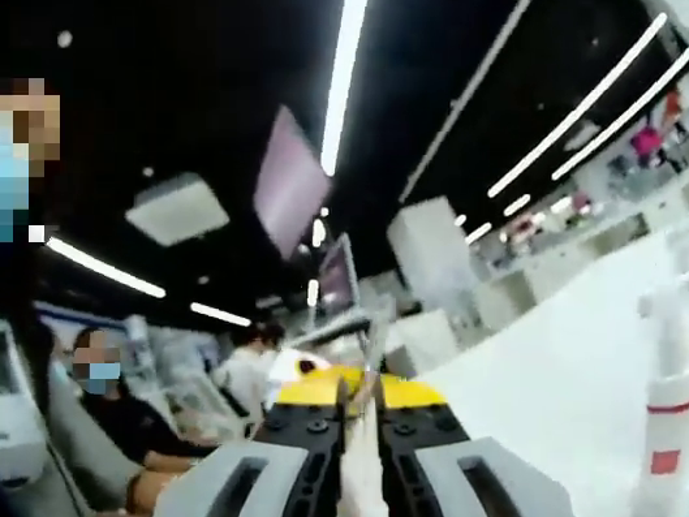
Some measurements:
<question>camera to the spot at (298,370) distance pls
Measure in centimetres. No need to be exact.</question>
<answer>29 cm</answer>
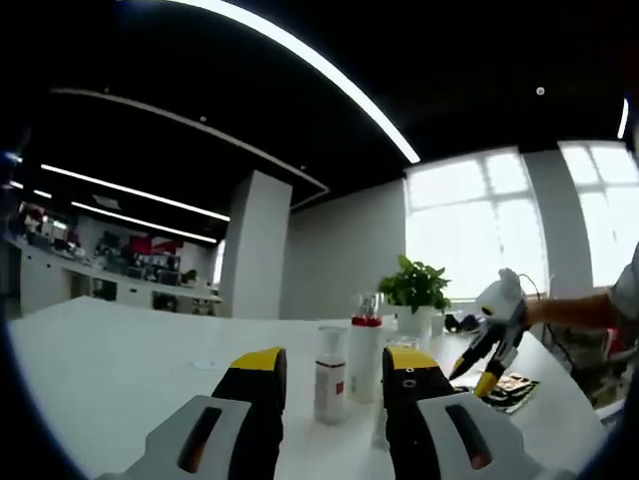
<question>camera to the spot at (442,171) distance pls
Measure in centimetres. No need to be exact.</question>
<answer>234 cm</answer>
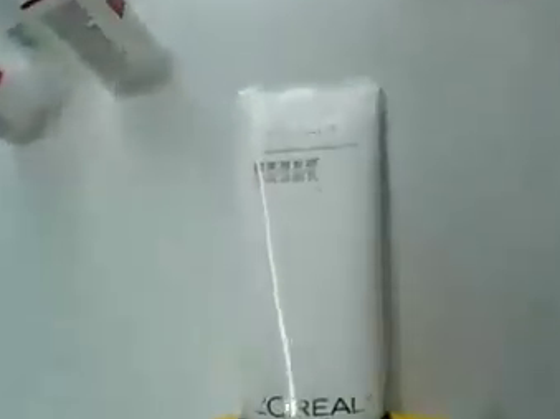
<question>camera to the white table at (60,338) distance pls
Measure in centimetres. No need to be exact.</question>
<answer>14 cm</answer>
